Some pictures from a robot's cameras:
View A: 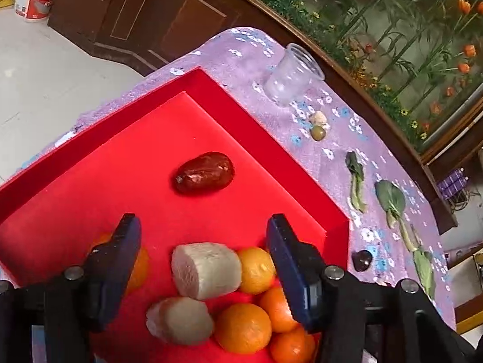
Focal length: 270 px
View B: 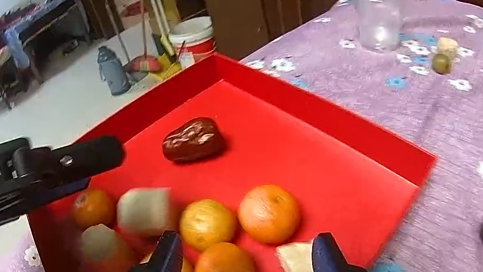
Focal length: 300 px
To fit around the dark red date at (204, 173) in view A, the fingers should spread 2.8 centimetres.
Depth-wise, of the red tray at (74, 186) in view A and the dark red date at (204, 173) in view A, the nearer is the red tray.
